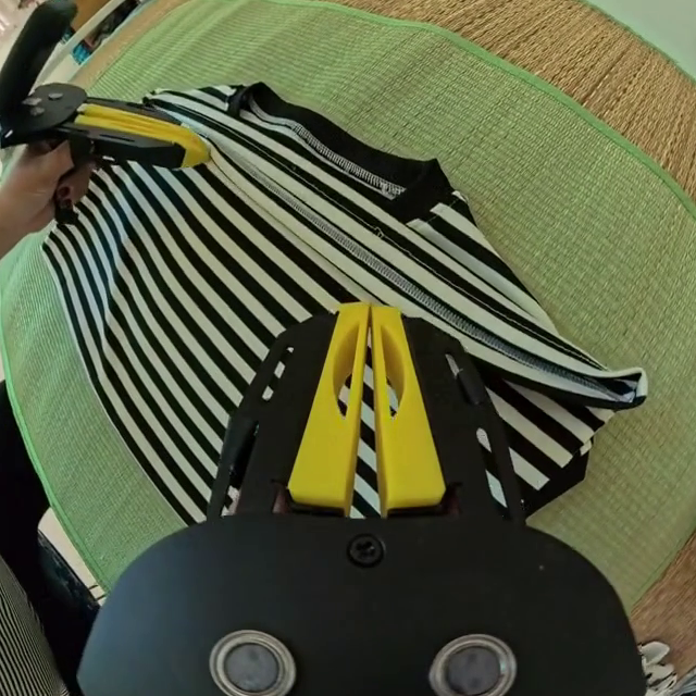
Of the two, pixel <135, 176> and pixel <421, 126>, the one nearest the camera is pixel <421, 126>.
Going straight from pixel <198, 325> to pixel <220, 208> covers 9.7 cm.
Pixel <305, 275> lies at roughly 20.2 cm from the camera.
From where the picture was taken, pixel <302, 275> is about 20.3 cm away.
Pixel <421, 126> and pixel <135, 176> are 30.1 cm apart.
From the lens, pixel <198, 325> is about 22.1 cm away.
